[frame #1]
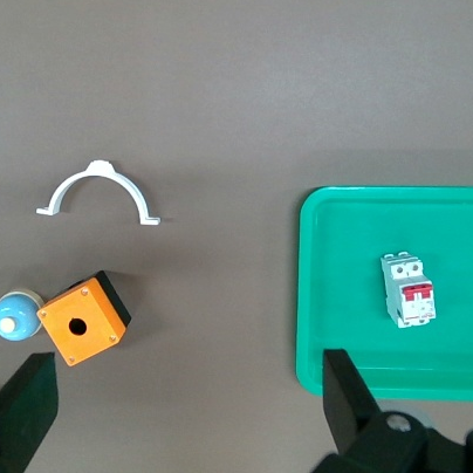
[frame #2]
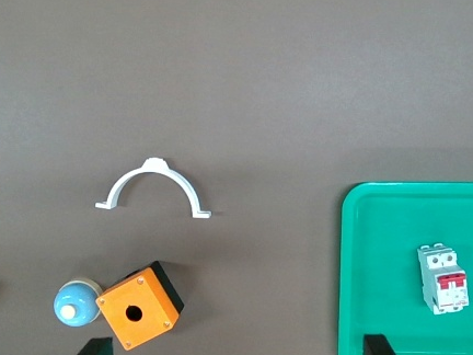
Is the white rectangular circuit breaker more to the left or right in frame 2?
Right.

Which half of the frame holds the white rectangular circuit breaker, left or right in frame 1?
Right.

